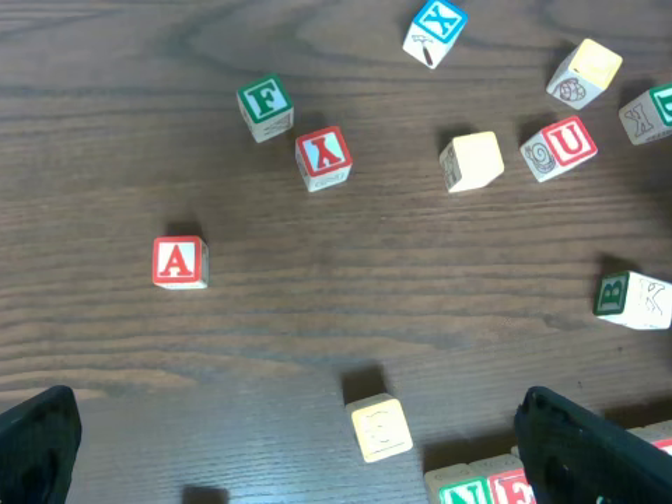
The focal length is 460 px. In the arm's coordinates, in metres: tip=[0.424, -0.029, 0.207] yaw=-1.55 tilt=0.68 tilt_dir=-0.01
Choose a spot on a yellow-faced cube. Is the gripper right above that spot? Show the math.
Yellow-faced cube: pixel (377, 412)
Where the gripper would land: (283, 373)
Offset right in the image ≈ 0.057 m
Offset up in the image ≈ -0.020 m
Image right, in the arm's axes = (cos(yaw), sin(yaw)) = (cos(-1.55), sin(-1.55)) = (0.021, -1.000)
Image up, in the arm's axes = (-sin(yaw), cos(yaw)) = (1.000, 0.021)
Move = offset right * image right + offset up * image up = 0.057 * (0.021, -1.000) + (-0.020) * (1.000, 0.021) = (-0.019, -0.057) m
Target = tip + move = (0.424, -0.029) + (-0.019, -0.057) = (0.405, -0.086) m
Length of the move = sqrt((-0.019)^2 + (-0.057)^2) = 0.060 m
Lined up (within 0.02 m)? 0.060 >= 0.02, so no
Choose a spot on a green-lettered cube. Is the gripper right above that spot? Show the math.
Green-lettered cube: pixel (265, 100)
Where the gripper would land: (283, 373)
Offset right in the image ≈ -0.015 m
Offset up in the image ≈ 0.183 m
Image right, in the arm's axes = (cos(yaw), sin(yaw)) = (cos(-1.55), sin(-1.55)) = (0.021, -1.000)
Image up, in the arm's axes = (-sin(yaw), cos(yaw)) = (1.000, 0.021)
Move = offset right * image right + offset up * image up = -0.015 * (0.021, -1.000) + 0.183 * (1.000, 0.021) = (0.183, 0.019) m
Target = tip + move = (0.424, -0.029) + (0.183, 0.019) = (0.607, -0.010) m
Length of the move = sqrt(0.183^2 + 0.019^2) = 0.184 m
Lined up (within 0.02 m)? 0.184 >= 0.02, so no
